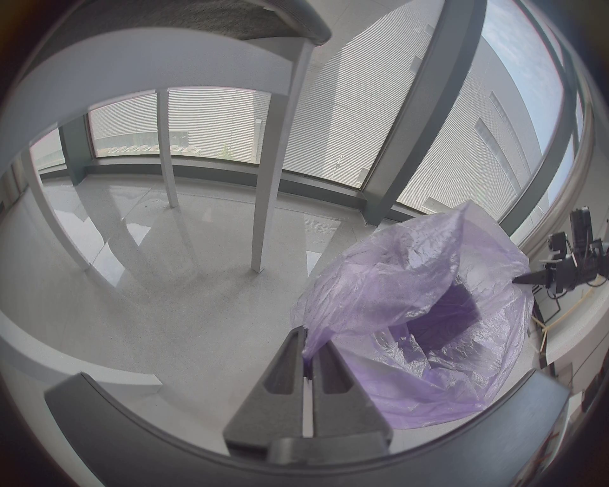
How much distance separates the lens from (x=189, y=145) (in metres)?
0.512

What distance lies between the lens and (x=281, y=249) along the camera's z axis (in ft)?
1.488

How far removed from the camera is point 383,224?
28.54 inches

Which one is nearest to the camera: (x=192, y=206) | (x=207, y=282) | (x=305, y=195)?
(x=207, y=282)

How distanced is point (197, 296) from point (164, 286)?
0.273ft

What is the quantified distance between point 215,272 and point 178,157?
0.571 meters

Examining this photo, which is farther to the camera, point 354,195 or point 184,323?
point 354,195

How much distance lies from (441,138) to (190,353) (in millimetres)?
1088

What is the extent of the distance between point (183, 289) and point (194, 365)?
0.521ft

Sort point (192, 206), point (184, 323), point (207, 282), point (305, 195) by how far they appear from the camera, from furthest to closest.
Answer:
point (305, 195) > point (192, 206) > point (207, 282) > point (184, 323)

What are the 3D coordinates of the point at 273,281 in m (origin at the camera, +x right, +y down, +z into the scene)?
(-0.073, 0.089, 0.383)

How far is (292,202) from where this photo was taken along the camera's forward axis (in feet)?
2.029

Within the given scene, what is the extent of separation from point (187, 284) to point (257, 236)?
202 mm

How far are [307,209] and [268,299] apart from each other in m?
0.381

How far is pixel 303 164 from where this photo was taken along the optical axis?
0.628 m

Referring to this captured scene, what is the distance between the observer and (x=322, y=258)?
475mm

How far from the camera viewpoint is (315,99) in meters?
0.443

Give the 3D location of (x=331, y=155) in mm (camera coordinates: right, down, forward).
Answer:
(112, -354, 602)

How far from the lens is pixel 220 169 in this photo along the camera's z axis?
54.3 cm

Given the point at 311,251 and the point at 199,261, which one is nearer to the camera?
the point at 199,261

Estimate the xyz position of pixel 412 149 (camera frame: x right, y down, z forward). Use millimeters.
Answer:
(351, -308, 426)

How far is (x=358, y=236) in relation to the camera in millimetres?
596

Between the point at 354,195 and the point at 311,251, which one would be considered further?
the point at 354,195
